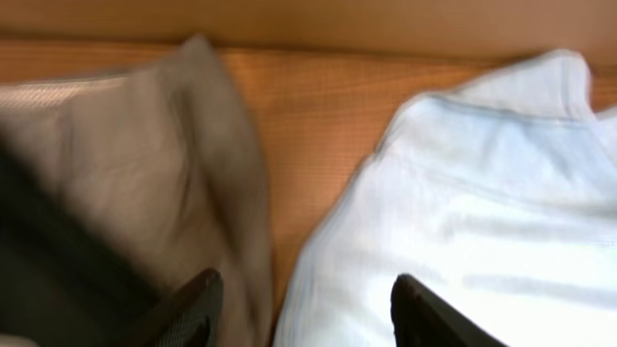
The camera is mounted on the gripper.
1. Left/right offset of the fabric seen at (474, 208) with respect to the end effector? Use millimeters.
126 right
2. how far forward must the claw go to be level with the fabric seen at (474, 208)
Use millimeters. Digits only.
131
